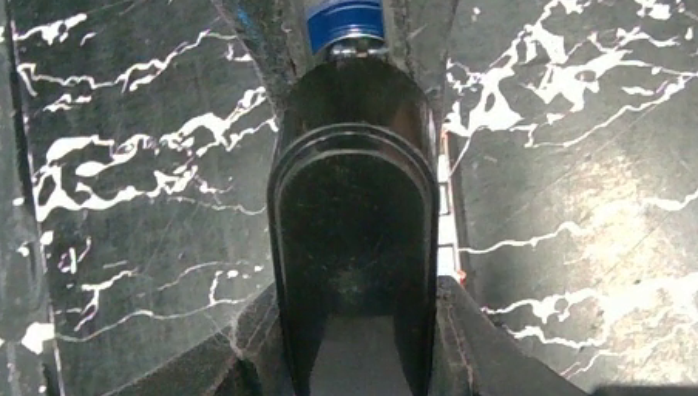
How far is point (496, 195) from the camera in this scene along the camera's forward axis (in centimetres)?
29.3

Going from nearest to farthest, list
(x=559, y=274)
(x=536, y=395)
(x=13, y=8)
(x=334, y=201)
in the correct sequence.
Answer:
(x=536, y=395) → (x=334, y=201) → (x=559, y=274) → (x=13, y=8)

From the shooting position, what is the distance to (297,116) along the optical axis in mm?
106

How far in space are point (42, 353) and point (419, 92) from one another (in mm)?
310

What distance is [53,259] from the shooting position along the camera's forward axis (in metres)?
0.354

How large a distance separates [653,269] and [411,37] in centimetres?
20.8

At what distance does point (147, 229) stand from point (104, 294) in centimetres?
4.0

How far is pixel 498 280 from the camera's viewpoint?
11.41 inches

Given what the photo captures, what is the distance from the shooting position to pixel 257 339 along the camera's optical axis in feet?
0.358

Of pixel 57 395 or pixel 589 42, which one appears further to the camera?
pixel 57 395

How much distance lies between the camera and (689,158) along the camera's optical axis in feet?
0.891

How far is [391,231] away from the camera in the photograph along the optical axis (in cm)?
10.5

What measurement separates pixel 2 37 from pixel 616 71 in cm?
32.2

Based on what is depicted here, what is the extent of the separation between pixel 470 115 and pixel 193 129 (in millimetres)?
137

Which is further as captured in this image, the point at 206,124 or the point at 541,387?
the point at 206,124

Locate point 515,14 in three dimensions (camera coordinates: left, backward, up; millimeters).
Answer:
(-75, -298, 82)

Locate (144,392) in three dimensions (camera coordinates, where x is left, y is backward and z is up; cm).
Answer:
(2.6, -8.6, -2.5)

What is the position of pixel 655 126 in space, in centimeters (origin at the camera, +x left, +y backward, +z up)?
(-13.1, -27.7, 3.1)

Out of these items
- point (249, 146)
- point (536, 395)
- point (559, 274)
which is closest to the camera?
point (536, 395)

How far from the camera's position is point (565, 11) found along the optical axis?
29.2cm

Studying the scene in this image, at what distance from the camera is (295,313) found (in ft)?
0.388

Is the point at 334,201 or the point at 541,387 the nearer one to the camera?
the point at 541,387

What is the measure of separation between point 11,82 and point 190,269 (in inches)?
5.93
